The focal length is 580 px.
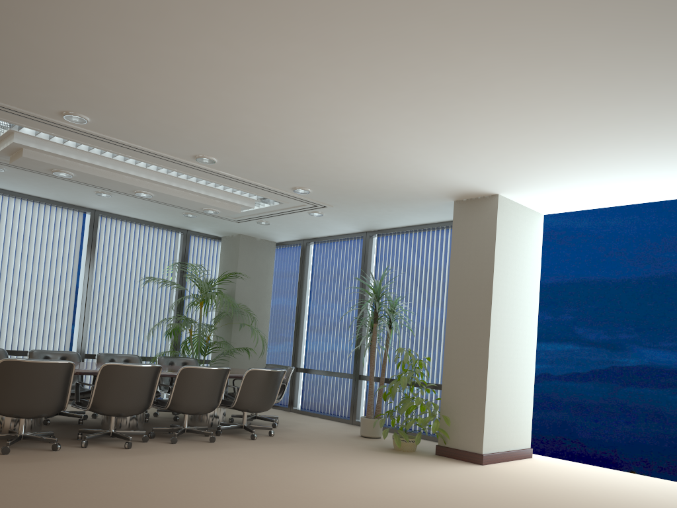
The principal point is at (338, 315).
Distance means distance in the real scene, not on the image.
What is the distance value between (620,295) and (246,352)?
83.3ft

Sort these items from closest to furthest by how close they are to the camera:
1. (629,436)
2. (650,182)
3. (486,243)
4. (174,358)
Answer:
1. (650,182)
2. (486,243)
3. (174,358)
4. (629,436)

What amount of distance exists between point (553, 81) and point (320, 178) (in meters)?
3.12

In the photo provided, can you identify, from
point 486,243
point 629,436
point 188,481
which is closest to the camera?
point 188,481

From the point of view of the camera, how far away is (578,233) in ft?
101

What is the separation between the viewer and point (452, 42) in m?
3.50

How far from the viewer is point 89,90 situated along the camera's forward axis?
4628 mm

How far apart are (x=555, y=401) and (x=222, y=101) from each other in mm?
29310

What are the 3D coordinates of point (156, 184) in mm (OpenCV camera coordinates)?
(-2167, -1560, 6938)

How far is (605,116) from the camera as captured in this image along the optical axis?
438 centimetres

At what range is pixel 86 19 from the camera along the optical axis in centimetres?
357

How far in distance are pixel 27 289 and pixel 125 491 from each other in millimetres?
5526

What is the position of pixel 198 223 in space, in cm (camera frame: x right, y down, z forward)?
(-232, -153, 966)

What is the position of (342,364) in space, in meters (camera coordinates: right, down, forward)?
(0.07, 0.79, 9.56)

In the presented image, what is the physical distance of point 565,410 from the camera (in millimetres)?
30349

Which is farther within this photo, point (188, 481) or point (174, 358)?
point (174, 358)

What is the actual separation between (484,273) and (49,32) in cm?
475

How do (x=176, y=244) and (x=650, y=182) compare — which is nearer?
(x=650, y=182)

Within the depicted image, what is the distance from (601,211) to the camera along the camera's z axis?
3058 centimetres

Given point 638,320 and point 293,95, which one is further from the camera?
point 638,320

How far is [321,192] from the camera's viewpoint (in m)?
7.10

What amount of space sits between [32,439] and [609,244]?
30.5 metres

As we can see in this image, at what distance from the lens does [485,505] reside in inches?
184
